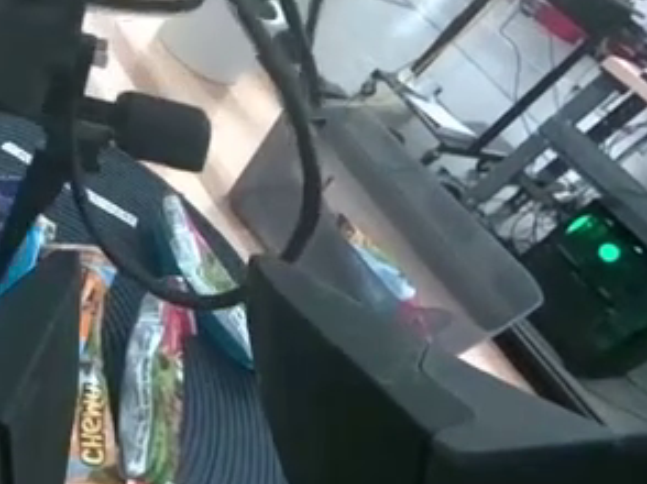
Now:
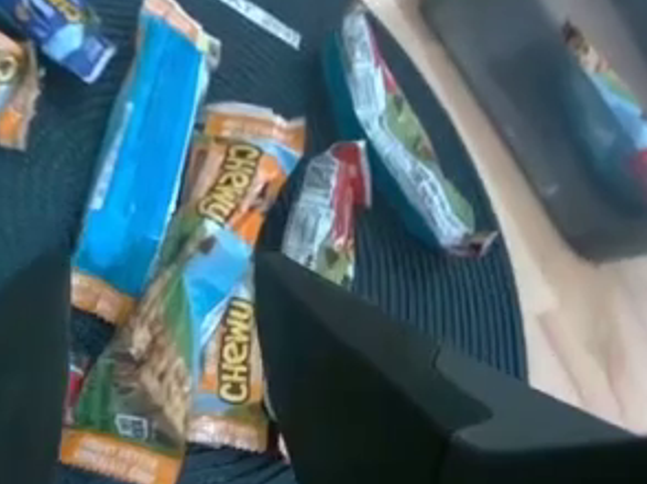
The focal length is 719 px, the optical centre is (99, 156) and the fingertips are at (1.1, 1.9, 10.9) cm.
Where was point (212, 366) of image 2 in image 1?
[74, 434]
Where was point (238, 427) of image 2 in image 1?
out of view
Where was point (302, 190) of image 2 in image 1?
[139, 315]
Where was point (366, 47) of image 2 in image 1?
[181, 218]
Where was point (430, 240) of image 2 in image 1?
[246, 363]
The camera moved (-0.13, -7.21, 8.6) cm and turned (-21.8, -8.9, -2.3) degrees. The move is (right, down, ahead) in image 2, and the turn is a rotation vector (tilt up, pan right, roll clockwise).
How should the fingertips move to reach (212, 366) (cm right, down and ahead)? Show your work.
In image 1: (74, 434)
Lens distortion: small
Corrected for the turn = (74, 434) rotated by (21.8, 8.9, 2.3) degrees = (180, 149)
Disparity in y = 149 - 366 = -217 px
Pixels from centre = 149 - 156 = -7 px
Depth = (focal length * move down - pixels from centre * move ahead) / disparity = (719 * (-7.21) - (-7) * 8.6) / (-217) = (-5183.99 - (-60.2)) / (-217) = -5123.79 / (-217) = 23.6 cm
Right of the camera = (x - centre x) * depth / focal length = (212 - 99) * 23.6 / 719 = 3.7 cm
Down from the camera = (y - centre y) * depth / focal length = (366 - 156) * 23.6 / 719 = 6.9 cm
Offset = (right, down, depth) - fingertips = (3.7, 6.9, 23.6) - (1.1, 1.9, 10.9) = (2.6, 5.0, 12.7) cm
If I closed now, would that point be between the fingertips? no
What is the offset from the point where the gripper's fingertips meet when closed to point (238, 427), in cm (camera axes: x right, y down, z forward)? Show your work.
In image 1: out of view, so can't triangulate
Depth by eye: about 24.0 cm
Right of the camera = (x - centre x) * depth / focal length = (238 - 99) * 24.0 / 719 = 4.6 cm
Down from the camera = (y - centre y) * depth / focal length = (427 - 156) * 24.0 / 719 = 9.0 cm
Offset = (right, down, depth) - fingertips = (4.6, 9.0, 24.0) - (1.1, 1.9, 10.9) = (3.5, 7.1, 13.1) cm
If I closed now, would that point be between the fingertips? no
